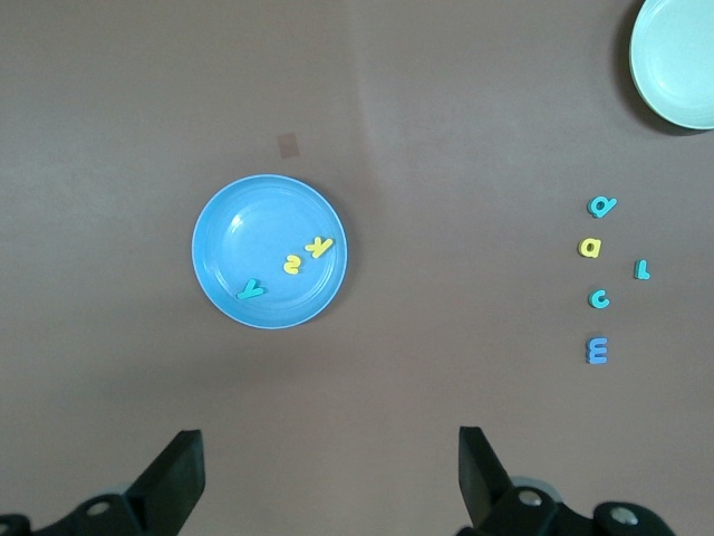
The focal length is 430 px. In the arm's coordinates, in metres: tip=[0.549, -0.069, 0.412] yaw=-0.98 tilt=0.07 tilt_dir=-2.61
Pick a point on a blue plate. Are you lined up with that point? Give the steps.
Blue plate: at (263, 220)
Where the gripper would land: (354, 268)
Error right in the image ~ -0.116 m
Error up in the image ~ 0.067 m
Image right, in the arm's axes = (cos(yaw), sin(yaw)) = (cos(-0.98), sin(-0.98)) = (0.557, -0.830)
Image up, in the arm's axes = (-sin(yaw), cos(yaw)) = (0.830, 0.557)
Move = error right * image right + error up * image up = -0.116 * (0.557, -0.830) + 0.067 * (0.830, 0.557) = (-0.009, 0.134) m
Goal = tip + move = (0.549, -0.069) + (-0.009, 0.134) = (0.540, 0.065) m
Distance to move = sqrt((-0.009)**2 + 0.134**2) = 0.134 m
Lined up (within 0.02 m)? 0.134 >= 0.02, so no
